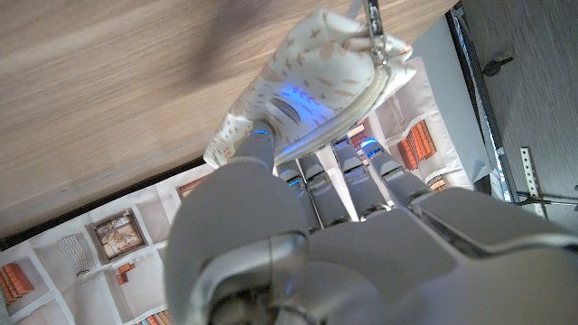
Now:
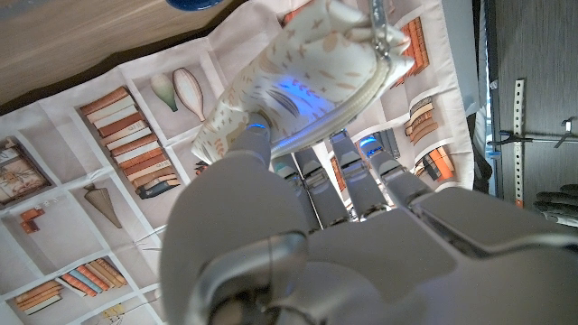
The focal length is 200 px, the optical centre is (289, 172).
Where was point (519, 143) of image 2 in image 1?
[539, 205]
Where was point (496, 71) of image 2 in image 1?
[500, 141]
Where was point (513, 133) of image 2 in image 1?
[530, 194]
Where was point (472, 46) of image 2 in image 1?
[474, 119]
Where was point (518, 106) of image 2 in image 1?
[529, 170]
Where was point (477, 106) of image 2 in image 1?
[489, 169]
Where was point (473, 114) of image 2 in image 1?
[487, 175]
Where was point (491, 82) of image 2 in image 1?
[498, 149]
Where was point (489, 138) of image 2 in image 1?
[508, 198]
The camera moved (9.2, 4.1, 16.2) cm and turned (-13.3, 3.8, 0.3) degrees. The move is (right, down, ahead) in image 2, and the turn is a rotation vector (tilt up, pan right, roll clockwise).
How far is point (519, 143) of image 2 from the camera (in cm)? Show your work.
Match in image 1: (539, 205)
Lens distortion: small
Without the rotation = (539, 205) rotated by (13.3, -3.8, -0.3) degrees = (506, 156)
Disparity in x = 506 - 519 = -13 px
Pixels from centre = 506 - 289 = 217 px
Depth = (focal length * move right - pixels from centre * move ahead) / disparity = (200 * 9.2 - 217 * 16.2) / (-13) = (1840 - 3515.4) / (-13) = -1675.4 / (-13) = 128.9 cm
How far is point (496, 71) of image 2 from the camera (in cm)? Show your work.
Match in image 1: (500, 141)
Lens distortion: small, but non-square pixels can throw off triangulation
Estimated depth: about 129.3 cm
